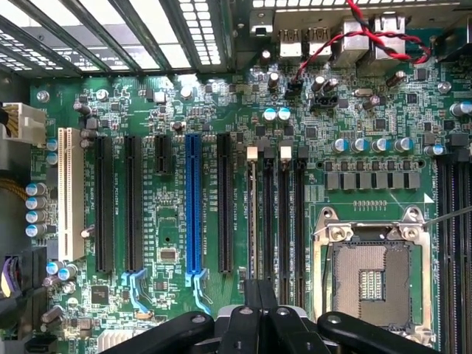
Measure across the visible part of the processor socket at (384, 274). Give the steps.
Physical size ≈ 7.7 cm
Endpoints: (313, 276), (431, 274)
Size in pixels = sqrt((431 - 313)^2 + (276 - 274)^2) = 118 px
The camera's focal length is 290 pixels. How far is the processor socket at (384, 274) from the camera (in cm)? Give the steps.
Distance from the camera = focal length * physical size / size in pixels = 290 * 7.7 / 118 = 18.9 cm
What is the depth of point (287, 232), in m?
0.189
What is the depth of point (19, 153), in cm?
19.6
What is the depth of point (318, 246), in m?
0.191
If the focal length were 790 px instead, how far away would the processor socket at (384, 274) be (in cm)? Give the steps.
Distance from the camera = focal length * physical size / size in pixels = 790 * 7.7 / 118 = 51.6 cm
